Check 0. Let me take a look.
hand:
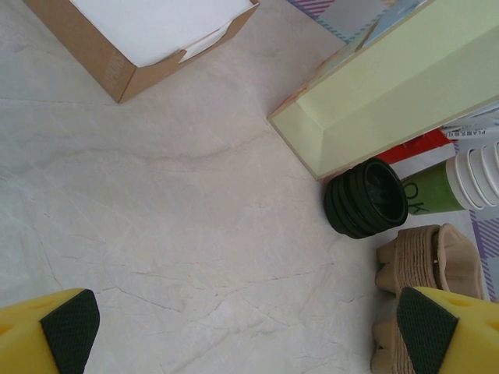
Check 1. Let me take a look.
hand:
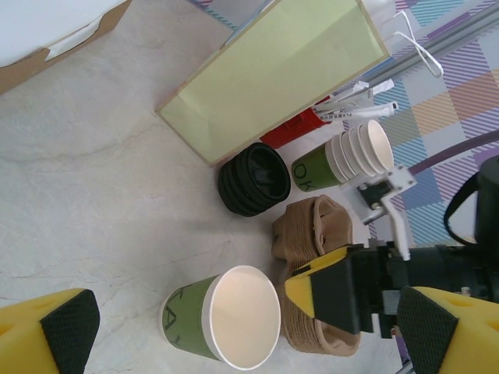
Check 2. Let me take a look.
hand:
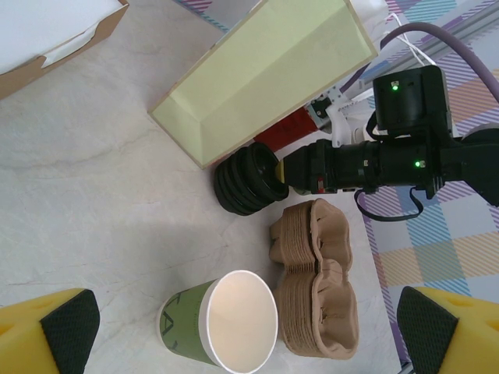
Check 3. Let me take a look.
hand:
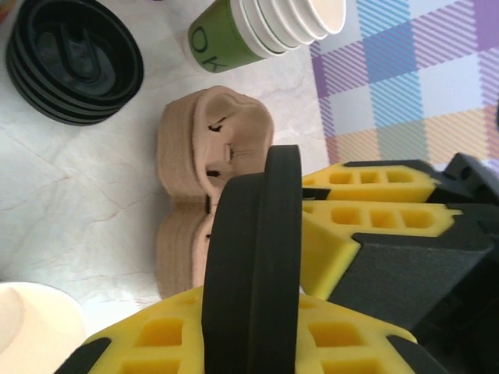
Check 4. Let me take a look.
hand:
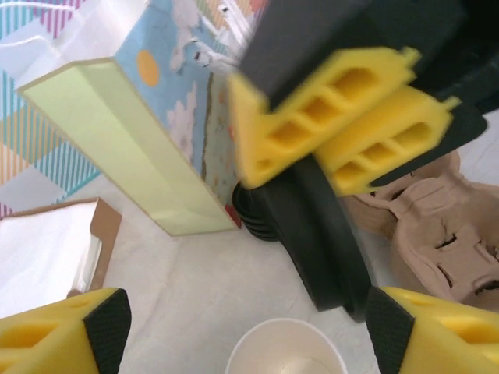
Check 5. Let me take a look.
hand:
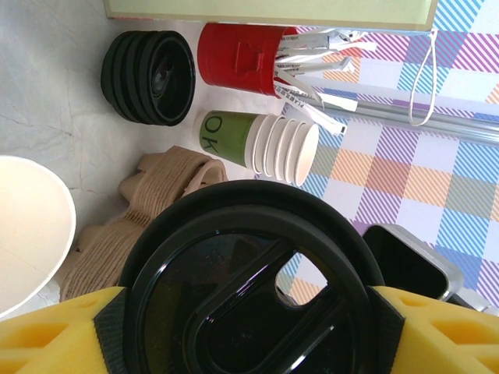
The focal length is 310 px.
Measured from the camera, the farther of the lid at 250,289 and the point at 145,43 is the point at 145,43.
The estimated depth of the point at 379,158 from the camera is 30.4 inches.
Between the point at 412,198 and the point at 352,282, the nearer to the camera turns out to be the point at 352,282.
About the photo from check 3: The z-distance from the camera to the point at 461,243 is 3.5 inches.
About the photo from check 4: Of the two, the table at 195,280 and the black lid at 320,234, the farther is the table.
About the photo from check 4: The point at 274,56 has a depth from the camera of 3.2 inches.
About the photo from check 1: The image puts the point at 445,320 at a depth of 2.8 inches.
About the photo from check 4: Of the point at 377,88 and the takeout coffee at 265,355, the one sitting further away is the takeout coffee at 265,355.
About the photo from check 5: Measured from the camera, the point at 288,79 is 14.3 inches away.
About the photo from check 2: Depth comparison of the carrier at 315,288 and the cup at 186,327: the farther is the carrier.
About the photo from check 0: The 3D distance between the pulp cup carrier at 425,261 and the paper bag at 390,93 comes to 8.1 inches.
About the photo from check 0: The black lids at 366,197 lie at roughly 13.9 inches from the camera.
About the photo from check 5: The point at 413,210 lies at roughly 27.9 inches from the camera.
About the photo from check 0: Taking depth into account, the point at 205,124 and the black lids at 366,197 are 8.0 inches apart.
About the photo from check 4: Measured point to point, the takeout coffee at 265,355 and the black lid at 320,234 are 8.3 inches apart.
